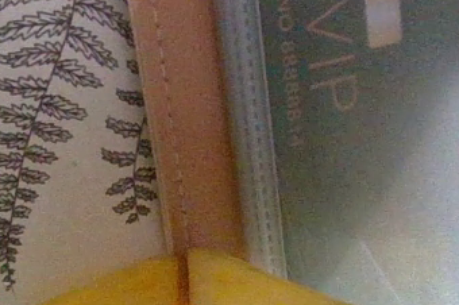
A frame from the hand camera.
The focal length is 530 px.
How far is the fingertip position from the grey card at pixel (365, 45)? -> Estimated at 5.3 centimetres.
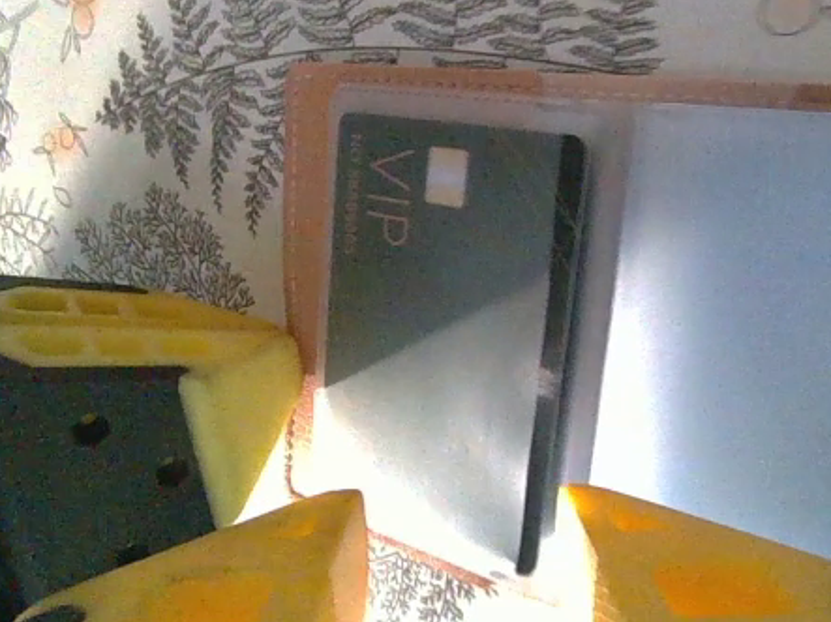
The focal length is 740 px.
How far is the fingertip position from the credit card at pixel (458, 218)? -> Estimated at 6.2 centimetres.
